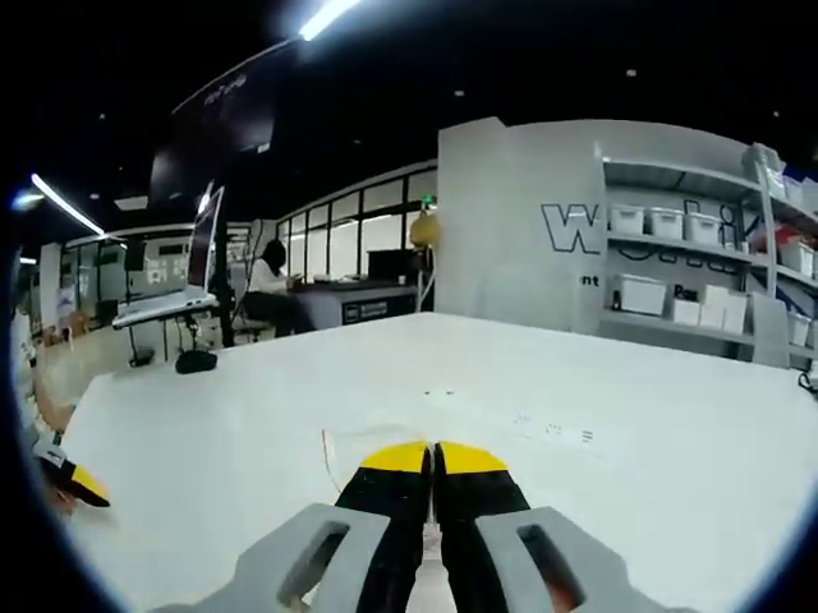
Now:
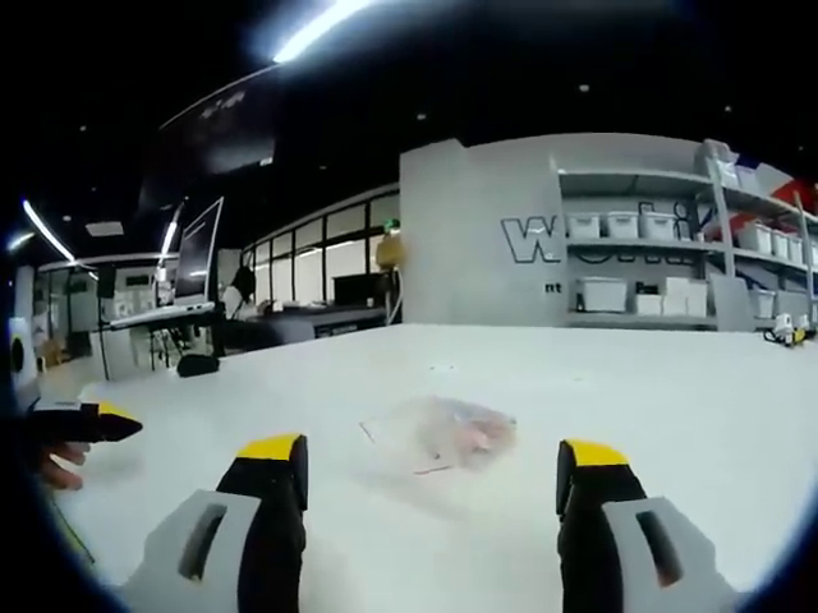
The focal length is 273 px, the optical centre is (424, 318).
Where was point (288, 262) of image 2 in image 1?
[324, 233]
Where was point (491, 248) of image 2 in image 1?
[529, 233]
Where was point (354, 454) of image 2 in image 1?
[299, 504]
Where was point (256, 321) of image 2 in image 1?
[284, 294]
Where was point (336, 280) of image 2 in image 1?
[371, 254]
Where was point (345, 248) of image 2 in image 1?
[382, 222]
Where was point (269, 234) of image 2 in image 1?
[305, 205]
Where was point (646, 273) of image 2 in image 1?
[686, 277]
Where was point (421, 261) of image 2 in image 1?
[456, 241]
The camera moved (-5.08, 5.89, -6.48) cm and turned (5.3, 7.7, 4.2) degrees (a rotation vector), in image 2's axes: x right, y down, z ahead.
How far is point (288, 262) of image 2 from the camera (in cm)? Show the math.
In image 1: (324, 233)
Lens distortion: too large to triangulate
Depth by eye ~ 455.1 cm
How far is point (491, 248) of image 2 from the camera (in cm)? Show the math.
In image 1: (529, 233)
Lens distortion: too large to triangulate
Depth by eye ~ 255.2 cm
